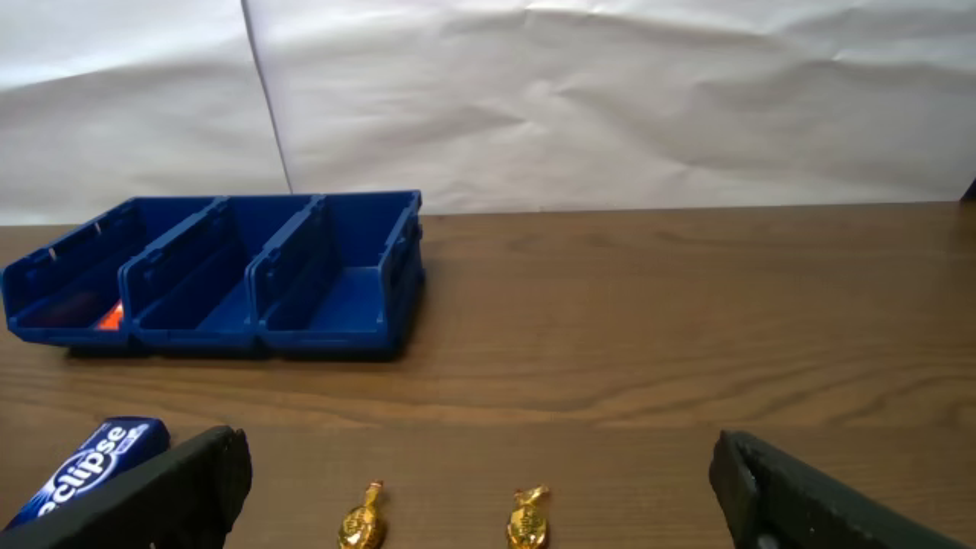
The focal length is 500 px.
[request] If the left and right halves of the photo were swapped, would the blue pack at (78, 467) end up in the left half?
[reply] no
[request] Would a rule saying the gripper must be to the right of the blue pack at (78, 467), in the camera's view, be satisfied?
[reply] yes
